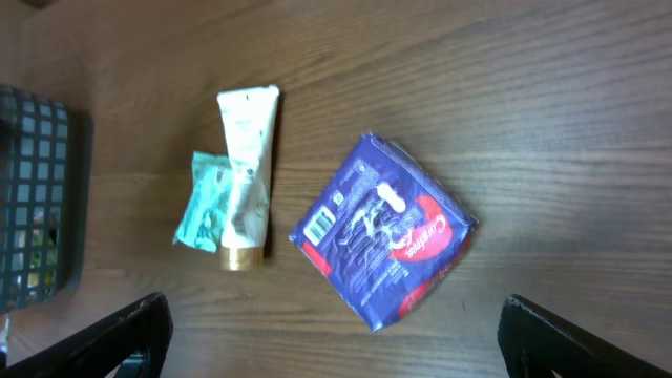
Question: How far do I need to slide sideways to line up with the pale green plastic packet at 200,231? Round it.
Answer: Left by 16 cm.

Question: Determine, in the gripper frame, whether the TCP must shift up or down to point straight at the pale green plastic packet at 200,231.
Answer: Down.

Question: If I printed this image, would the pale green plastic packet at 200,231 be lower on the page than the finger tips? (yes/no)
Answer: No.

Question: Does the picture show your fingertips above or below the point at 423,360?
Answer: Above.

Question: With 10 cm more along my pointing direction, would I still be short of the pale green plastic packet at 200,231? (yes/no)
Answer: Yes.

